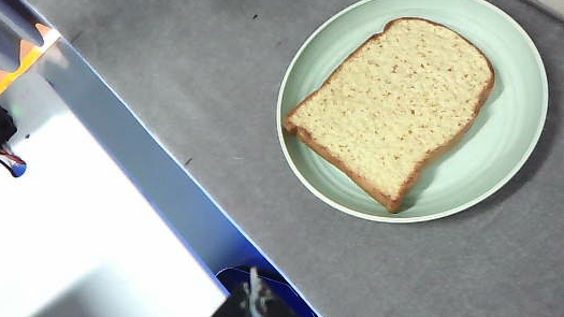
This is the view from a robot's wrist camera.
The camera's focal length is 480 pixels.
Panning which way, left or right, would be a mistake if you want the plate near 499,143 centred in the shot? Left.
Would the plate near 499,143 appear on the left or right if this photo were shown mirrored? Left.
